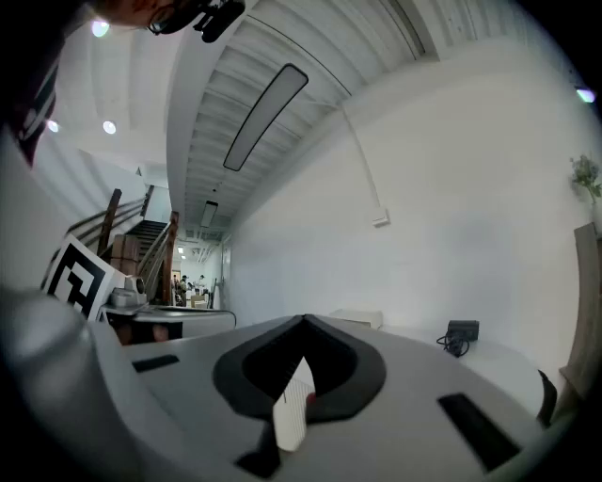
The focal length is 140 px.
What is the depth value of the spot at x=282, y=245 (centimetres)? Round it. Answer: That's 144cm.
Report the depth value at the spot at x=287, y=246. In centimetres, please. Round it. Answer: Roughly 137cm from the viewpoint.
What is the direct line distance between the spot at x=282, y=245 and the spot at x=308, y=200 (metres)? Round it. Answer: Around 0.51m.
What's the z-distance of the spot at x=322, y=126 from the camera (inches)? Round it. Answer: Looks like 49in.
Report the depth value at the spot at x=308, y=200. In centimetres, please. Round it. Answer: 123cm.
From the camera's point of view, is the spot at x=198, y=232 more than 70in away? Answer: yes
